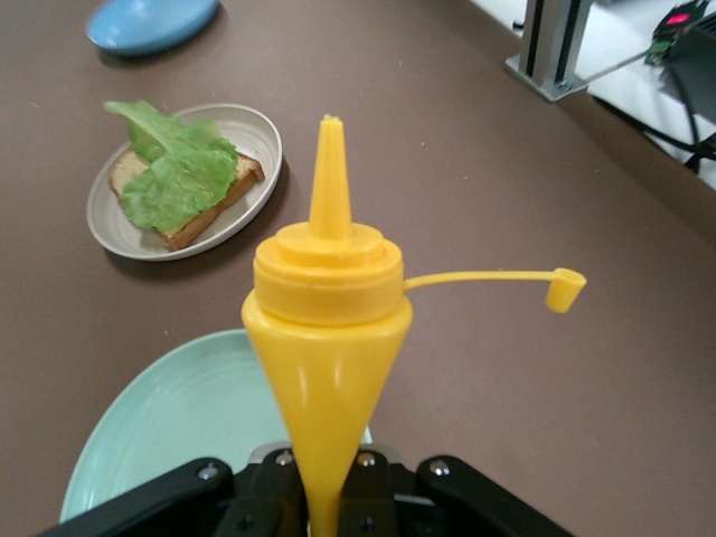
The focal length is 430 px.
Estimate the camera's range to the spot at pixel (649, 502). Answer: about 23.2 cm
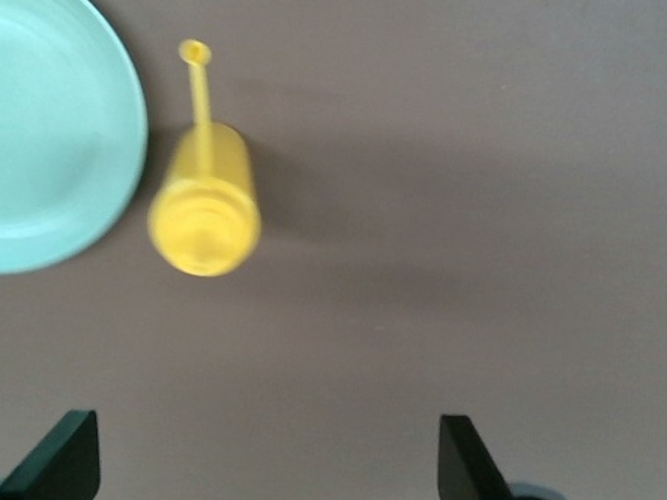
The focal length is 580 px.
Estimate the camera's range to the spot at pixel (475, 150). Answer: about 41.8 cm
